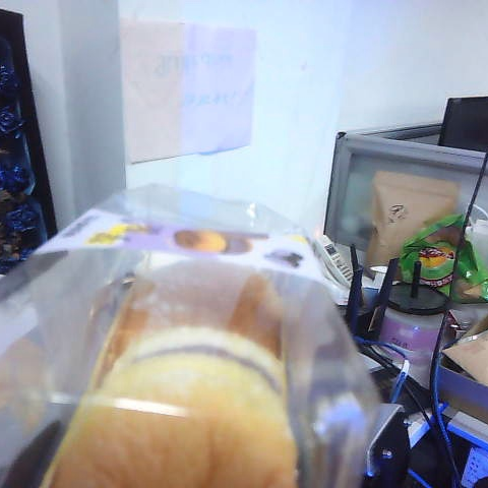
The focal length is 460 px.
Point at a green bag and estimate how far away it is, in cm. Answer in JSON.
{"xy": [433, 246], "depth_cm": 105.3}
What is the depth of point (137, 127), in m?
0.748
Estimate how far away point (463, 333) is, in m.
0.982
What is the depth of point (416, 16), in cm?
151.3
